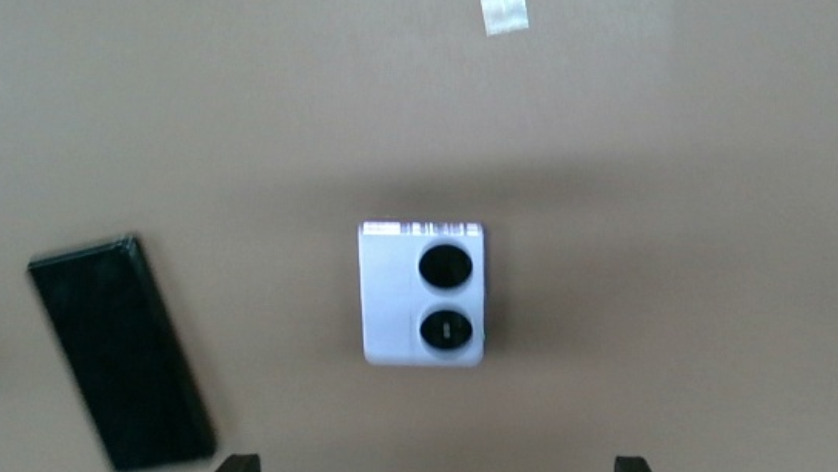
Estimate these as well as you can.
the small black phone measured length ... 15.2 centimeters
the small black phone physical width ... 7.3 centimeters
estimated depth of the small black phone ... 36.7 centimeters
